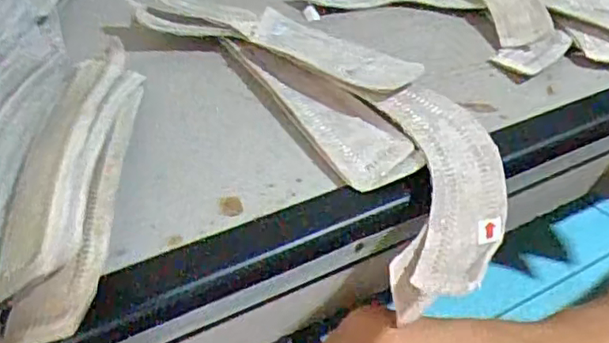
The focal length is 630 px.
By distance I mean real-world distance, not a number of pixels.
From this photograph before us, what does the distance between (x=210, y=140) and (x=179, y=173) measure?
0.079ft

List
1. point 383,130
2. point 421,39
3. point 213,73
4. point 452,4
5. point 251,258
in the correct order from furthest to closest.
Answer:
point 452,4 → point 421,39 → point 213,73 → point 383,130 → point 251,258

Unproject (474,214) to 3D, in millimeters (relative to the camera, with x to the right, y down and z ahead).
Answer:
(55, 14, 206)

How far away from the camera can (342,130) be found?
0.249m

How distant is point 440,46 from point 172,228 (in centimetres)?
17.8

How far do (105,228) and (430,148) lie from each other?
0.114 m

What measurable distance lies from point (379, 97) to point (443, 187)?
52 millimetres

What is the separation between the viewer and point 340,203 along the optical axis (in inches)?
8.81

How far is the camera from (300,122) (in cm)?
25.6

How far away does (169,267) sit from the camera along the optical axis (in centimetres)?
19.9

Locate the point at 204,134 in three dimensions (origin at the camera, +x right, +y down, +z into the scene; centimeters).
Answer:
(-4.0, -1.5, 25.4)

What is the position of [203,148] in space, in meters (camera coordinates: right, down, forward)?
(-0.039, -0.009, 0.245)

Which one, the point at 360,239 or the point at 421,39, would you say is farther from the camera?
the point at 421,39

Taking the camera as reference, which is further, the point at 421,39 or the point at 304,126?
the point at 421,39

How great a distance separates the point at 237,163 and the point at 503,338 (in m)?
0.113

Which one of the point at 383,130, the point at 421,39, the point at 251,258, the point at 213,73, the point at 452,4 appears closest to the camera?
the point at 251,258

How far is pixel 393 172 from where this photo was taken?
8.94 inches

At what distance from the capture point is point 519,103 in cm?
28.1

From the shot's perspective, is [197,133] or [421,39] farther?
[421,39]

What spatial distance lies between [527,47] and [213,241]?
0.191 meters

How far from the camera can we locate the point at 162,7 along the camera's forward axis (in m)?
0.323

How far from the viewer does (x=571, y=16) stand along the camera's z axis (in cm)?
32.3

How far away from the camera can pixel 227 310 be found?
0.203m
